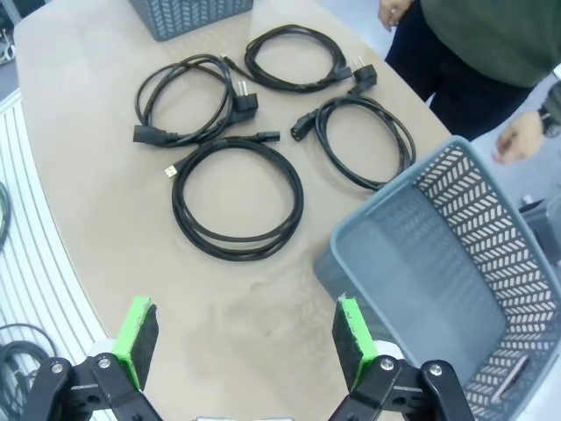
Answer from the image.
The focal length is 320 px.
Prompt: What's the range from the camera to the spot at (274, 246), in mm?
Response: ~384 mm

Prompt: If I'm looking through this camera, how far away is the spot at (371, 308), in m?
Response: ~0.259 m

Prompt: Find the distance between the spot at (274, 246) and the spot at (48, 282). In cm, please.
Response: ~43.5 cm

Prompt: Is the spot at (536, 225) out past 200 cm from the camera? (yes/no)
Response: No

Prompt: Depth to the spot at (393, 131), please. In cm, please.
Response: ~45.1 cm

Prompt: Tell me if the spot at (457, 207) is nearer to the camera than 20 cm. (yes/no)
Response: No

